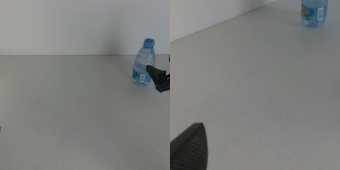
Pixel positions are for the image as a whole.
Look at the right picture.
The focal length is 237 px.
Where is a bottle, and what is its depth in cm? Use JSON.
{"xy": [315, 5], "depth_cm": 56.6}
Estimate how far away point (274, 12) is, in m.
0.680
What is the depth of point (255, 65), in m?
0.537
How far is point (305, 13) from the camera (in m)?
0.596
